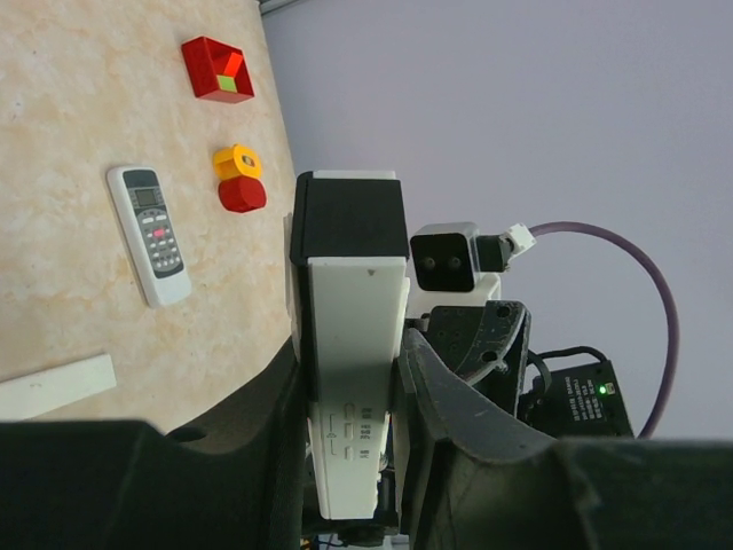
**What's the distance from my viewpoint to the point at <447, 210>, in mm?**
approximately 830 millimetres

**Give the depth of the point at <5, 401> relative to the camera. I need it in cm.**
approximately 31.7 centimetres

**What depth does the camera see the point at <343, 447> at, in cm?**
approximately 13.9 centimetres

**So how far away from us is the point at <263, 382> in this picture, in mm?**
approximately 104 millimetres

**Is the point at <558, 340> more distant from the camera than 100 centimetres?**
no

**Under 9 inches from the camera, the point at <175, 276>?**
no

